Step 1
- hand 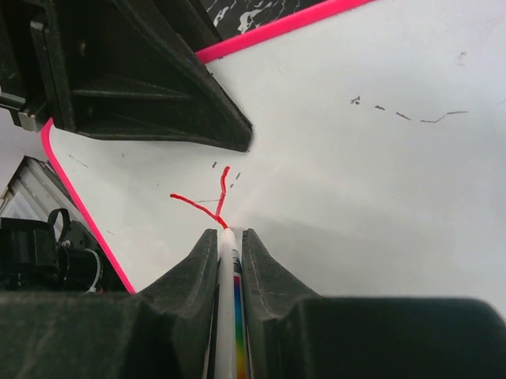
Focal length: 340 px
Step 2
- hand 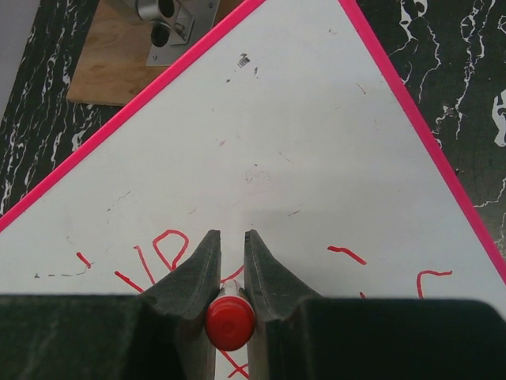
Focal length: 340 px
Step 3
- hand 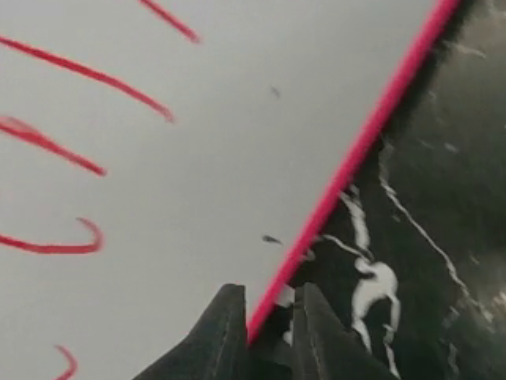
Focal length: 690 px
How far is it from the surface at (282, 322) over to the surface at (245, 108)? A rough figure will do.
About 110 millimeters, straight-line.

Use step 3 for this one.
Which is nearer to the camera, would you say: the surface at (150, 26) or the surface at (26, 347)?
Should be the surface at (150, 26).

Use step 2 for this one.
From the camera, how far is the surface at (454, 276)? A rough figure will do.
The depth is 207 millimeters.

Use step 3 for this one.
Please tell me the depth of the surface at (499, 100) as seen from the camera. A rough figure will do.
That's 259 millimeters.

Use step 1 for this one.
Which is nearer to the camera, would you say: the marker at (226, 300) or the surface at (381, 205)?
the marker at (226, 300)

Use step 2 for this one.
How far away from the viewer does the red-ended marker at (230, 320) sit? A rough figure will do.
It's about 85 millimeters away.

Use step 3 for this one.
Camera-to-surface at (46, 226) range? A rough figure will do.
That's 247 millimeters.

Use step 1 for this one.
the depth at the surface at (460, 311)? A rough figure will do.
The camera is 34 millimeters from the surface at (460, 311).

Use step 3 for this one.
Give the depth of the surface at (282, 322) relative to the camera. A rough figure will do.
307 millimeters.

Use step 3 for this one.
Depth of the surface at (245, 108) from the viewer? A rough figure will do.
244 millimeters.

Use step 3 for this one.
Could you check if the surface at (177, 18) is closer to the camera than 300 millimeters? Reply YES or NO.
YES.

